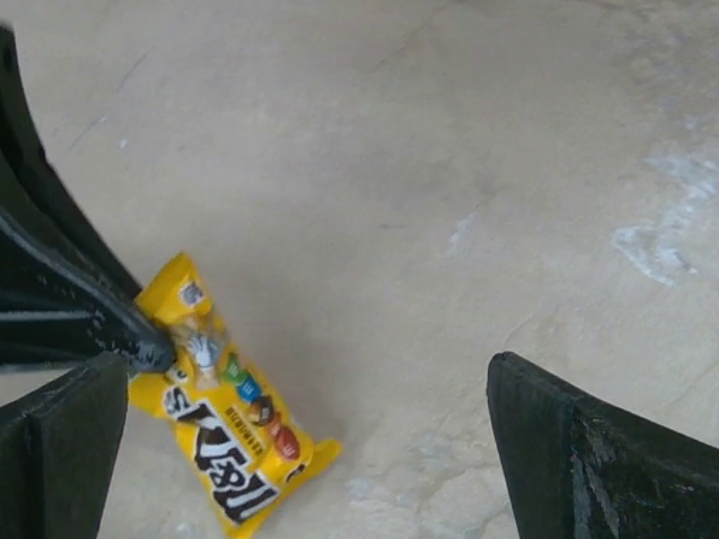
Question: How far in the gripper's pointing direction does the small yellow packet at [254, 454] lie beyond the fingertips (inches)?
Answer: 0.8 in

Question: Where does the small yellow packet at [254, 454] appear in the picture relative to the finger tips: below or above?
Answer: below

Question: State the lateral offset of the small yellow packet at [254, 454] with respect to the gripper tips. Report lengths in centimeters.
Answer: left 2.1 cm

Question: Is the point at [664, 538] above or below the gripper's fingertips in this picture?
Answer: below

